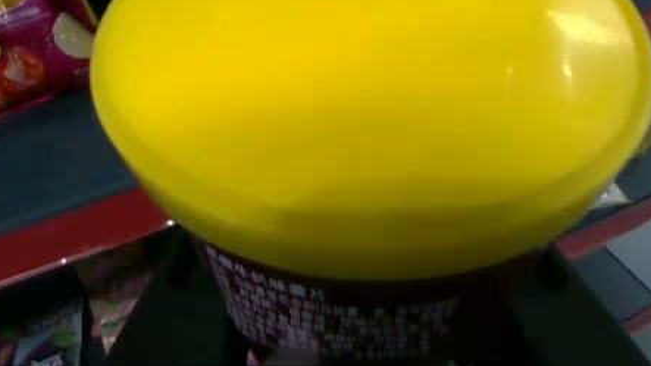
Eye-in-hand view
From the camera's viewpoint, the closer of the spot at pixel [31, 143] and the spot at pixel [96, 197] is the spot at pixel [96, 197].
From the camera's viewpoint, the closer of the spot at pixel [78, 272] and the spot at pixel [19, 50] is the spot at pixel [19, 50].
From the camera's viewpoint, the closer of the spot at pixel [62, 329] and the spot at pixel [46, 131] is the spot at pixel [46, 131].
